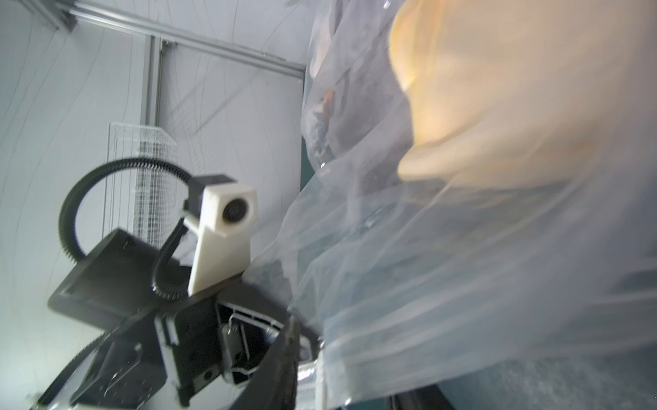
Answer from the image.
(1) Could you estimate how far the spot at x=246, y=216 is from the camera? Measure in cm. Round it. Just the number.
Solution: 17
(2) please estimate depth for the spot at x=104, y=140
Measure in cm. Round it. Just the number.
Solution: 57
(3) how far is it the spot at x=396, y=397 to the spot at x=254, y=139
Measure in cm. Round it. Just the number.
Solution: 72
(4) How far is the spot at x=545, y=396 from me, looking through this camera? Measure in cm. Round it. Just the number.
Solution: 14
